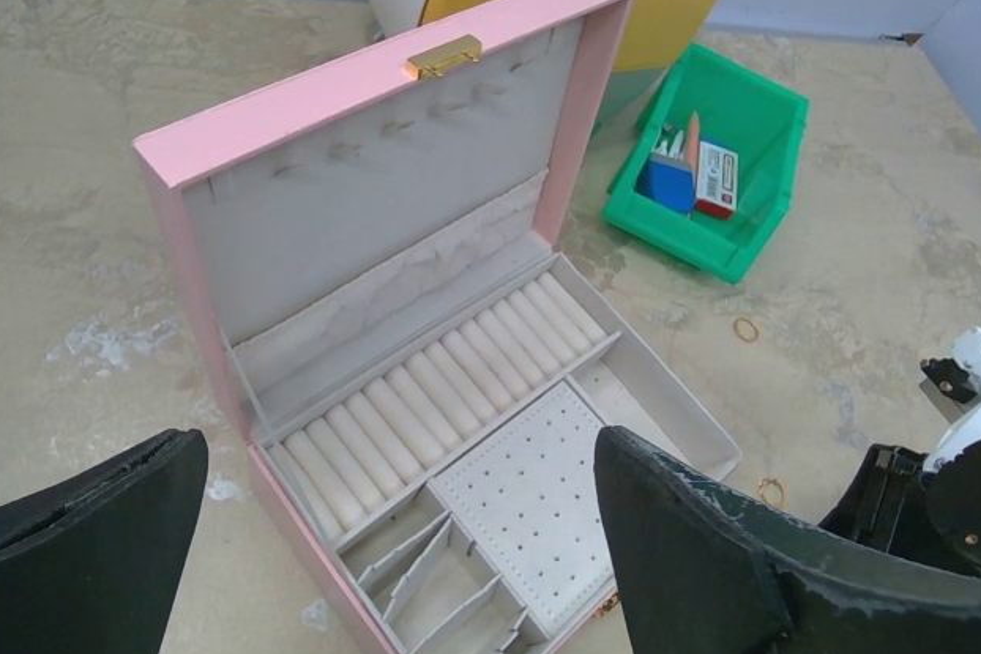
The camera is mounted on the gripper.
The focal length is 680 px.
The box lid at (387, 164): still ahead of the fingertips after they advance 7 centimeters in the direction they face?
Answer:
Yep
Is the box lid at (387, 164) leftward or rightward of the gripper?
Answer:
It's left for the box lid at (387, 164).
